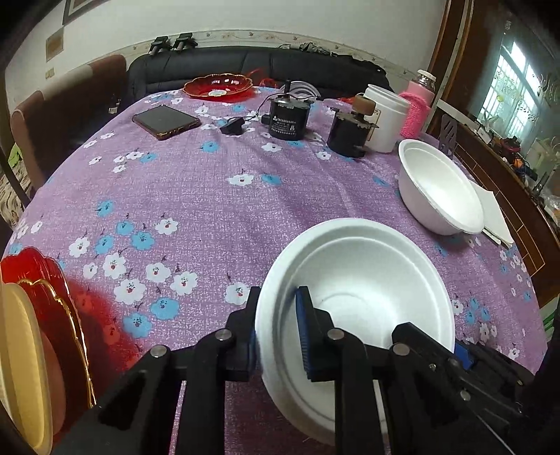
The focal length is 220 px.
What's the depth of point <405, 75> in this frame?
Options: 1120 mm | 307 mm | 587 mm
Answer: 1120 mm
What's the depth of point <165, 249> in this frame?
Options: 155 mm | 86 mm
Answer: 155 mm
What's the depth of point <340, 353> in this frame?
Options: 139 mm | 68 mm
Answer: 68 mm
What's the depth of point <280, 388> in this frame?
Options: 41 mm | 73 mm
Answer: 73 mm
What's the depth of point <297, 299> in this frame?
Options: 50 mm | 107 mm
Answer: 107 mm
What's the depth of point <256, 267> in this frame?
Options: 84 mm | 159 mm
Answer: 159 mm
